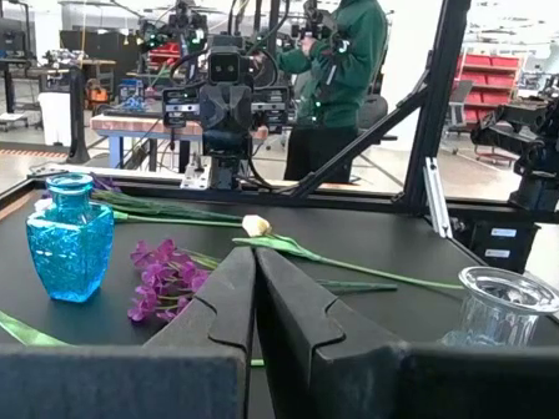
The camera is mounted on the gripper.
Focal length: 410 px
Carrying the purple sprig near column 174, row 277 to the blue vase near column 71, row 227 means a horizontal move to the left in the frame.
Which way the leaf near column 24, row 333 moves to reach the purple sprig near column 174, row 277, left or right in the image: right.
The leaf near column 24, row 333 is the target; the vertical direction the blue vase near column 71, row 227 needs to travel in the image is down.
